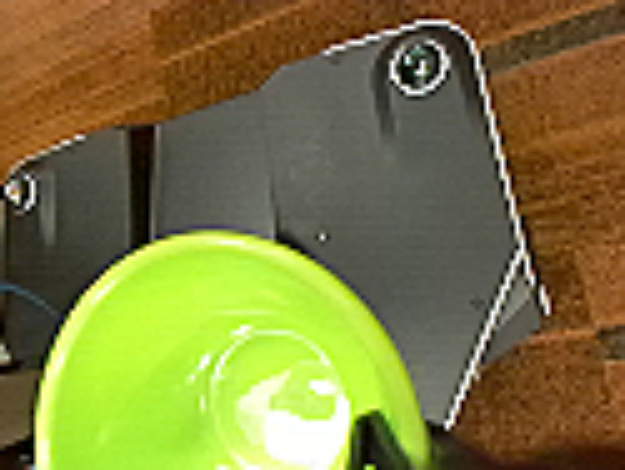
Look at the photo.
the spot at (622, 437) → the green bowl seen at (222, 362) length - 652 millimetres.
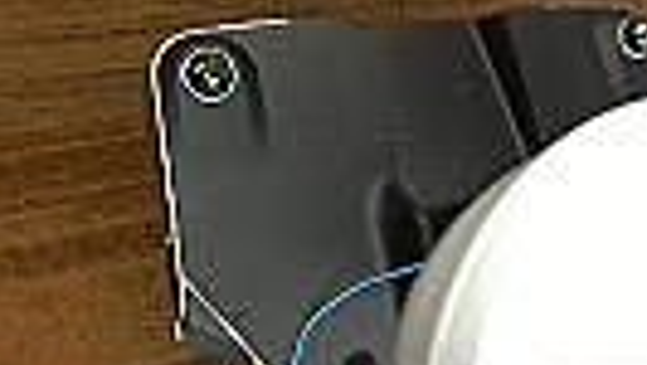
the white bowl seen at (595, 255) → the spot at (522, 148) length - 434 millimetres.
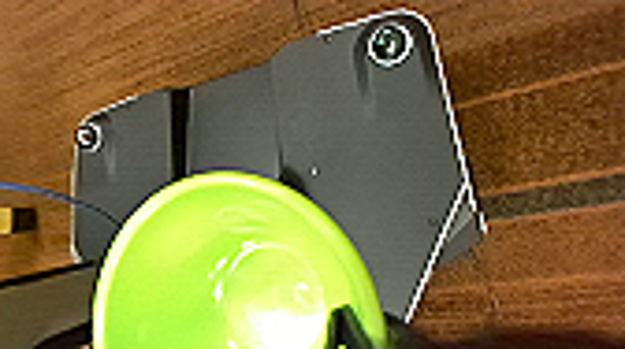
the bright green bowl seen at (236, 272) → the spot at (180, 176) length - 433 millimetres.
